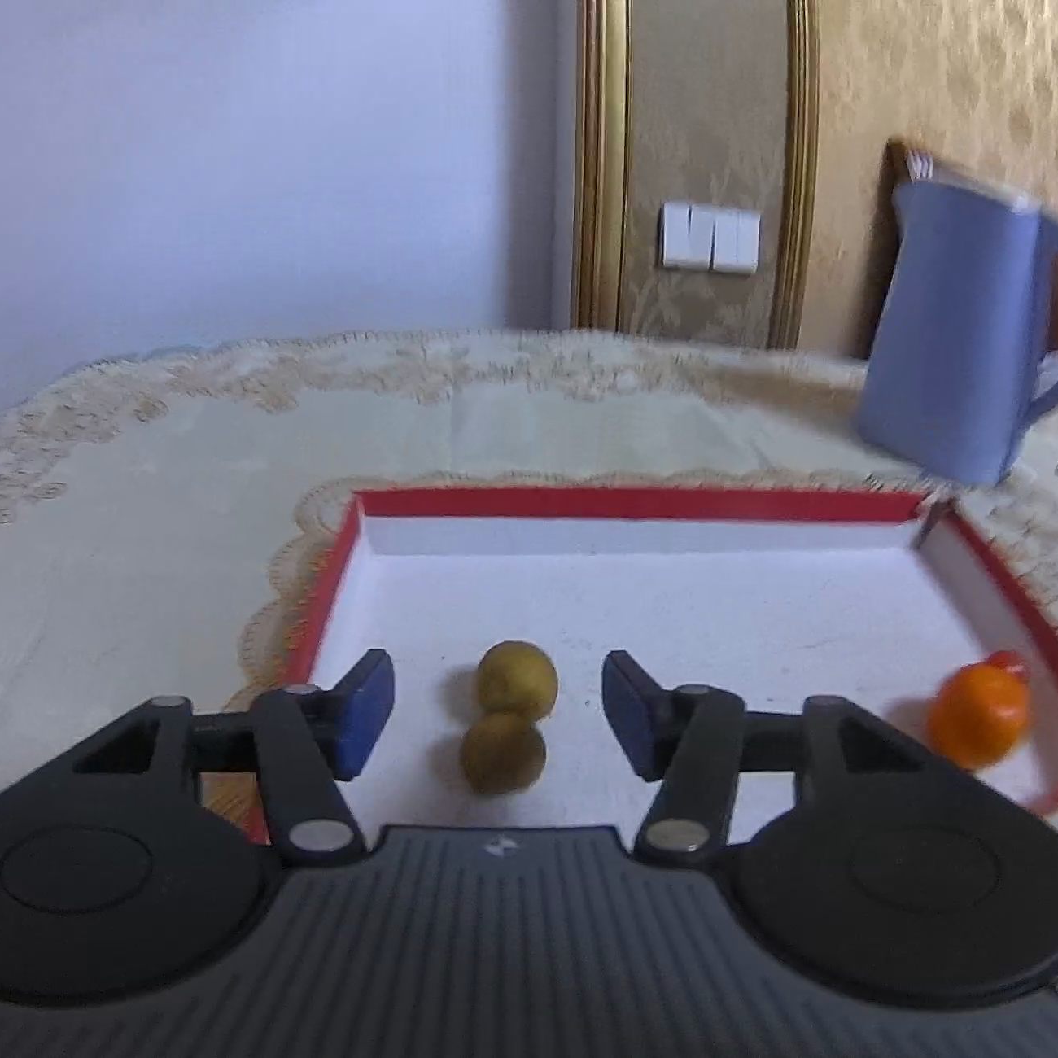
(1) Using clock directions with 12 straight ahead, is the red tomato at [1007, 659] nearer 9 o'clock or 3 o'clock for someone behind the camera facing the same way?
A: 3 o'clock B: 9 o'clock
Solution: A
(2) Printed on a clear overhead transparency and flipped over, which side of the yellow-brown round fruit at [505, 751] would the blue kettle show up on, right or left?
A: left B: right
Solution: A
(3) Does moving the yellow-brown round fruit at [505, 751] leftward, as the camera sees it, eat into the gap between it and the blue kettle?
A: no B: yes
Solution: A
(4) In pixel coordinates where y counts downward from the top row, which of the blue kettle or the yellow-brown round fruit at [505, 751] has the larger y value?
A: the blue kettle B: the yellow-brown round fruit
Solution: B
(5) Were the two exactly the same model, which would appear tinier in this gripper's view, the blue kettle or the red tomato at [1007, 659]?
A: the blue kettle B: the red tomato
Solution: A
